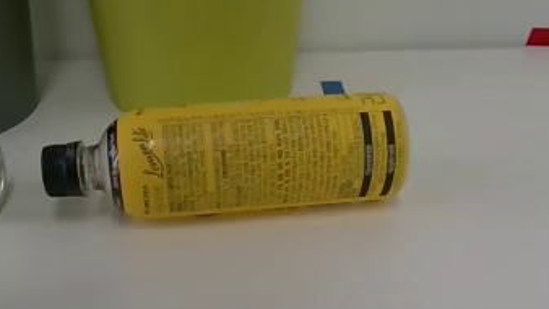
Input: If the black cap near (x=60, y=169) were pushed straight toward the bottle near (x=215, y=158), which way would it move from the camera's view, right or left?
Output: Right
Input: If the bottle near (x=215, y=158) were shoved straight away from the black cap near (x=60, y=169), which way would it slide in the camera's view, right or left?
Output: Right
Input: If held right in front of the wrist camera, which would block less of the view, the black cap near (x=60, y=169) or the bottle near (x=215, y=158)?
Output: The black cap
